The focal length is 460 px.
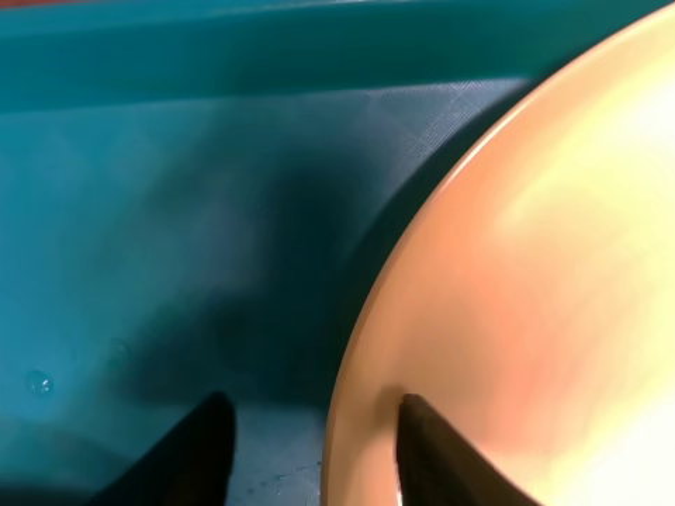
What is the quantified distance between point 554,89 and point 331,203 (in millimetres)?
48

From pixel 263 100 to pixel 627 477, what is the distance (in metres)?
0.114

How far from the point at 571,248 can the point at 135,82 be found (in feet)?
0.316

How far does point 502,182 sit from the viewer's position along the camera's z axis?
9.2 centimetres

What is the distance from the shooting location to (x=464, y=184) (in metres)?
0.091

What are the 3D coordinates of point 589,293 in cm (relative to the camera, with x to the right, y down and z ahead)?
(5.2, 0.8, 9.7)

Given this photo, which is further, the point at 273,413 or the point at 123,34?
the point at 273,413

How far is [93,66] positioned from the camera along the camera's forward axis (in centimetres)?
8.8

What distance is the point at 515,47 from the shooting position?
0.279 feet

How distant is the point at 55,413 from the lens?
4.25 inches

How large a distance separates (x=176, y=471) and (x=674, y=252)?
102 millimetres

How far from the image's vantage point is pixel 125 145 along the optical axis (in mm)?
100

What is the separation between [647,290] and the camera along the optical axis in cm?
9.7

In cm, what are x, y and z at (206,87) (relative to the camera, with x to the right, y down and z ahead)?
(-2.8, -3.5, 9.5)

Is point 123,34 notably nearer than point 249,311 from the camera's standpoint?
Yes

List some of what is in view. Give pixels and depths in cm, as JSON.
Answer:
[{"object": "tray", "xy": [73, 211], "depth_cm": 10.2}]

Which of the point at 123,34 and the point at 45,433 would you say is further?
the point at 45,433

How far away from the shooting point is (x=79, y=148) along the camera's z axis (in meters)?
0.100
